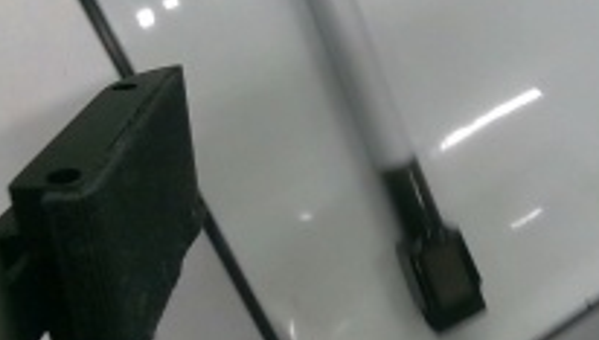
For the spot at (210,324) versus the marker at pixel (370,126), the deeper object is the spot at (210,324).
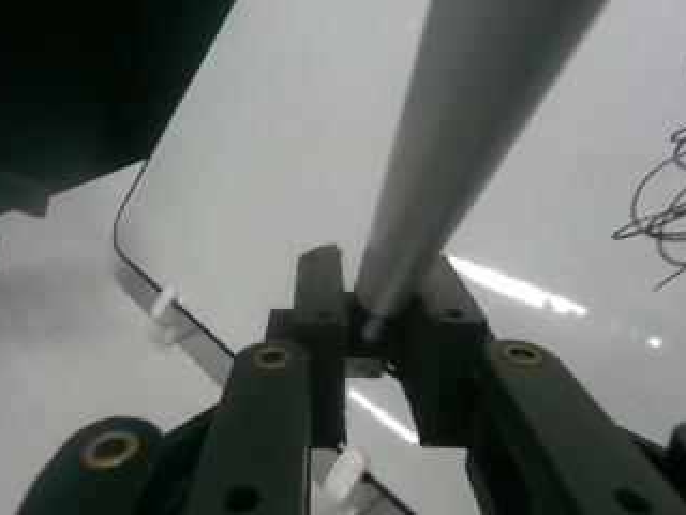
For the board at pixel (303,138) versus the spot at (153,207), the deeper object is the spot at (153,207).
